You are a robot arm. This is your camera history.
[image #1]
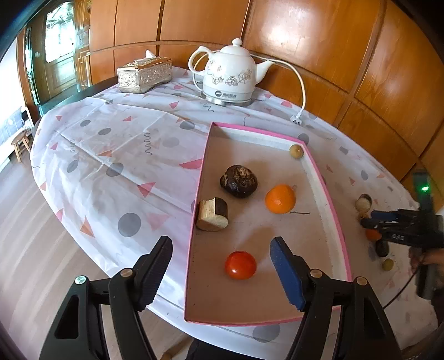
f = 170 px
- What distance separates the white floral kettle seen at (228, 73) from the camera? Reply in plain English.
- 13.6 inches.
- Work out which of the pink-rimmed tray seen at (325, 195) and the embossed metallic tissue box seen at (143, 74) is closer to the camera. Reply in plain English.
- The closer one is the pink-rimmed tray.
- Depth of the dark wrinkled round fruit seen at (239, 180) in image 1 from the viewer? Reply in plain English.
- It's about 8.3 inches away.
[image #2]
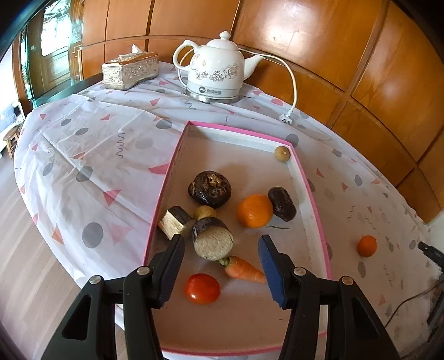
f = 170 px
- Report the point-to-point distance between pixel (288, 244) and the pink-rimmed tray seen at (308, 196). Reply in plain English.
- Best guess: 2.9 inches.
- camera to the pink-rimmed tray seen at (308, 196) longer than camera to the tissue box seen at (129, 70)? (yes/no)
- no
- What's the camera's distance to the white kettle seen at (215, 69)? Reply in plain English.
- Roughly 12.5 inches.
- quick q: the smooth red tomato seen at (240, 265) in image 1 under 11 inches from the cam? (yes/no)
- yes
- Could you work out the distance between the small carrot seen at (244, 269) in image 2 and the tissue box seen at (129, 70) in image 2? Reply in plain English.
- It's about 21.8 inches.
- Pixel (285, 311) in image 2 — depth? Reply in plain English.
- Around 5.5 inches.
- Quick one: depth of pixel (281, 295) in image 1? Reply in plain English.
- Close to 6.0 inches.
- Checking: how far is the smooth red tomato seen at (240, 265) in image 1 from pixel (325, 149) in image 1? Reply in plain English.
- About 14.1 inches, straight-line.
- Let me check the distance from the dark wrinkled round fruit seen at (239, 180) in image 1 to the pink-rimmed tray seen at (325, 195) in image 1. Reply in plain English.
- Straight line: 5.4 inches.
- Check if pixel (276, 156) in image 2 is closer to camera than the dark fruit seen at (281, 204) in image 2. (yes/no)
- no
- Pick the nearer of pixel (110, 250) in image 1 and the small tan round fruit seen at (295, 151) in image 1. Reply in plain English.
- Pixel (110, 250) in image 1 is nearer the lens.
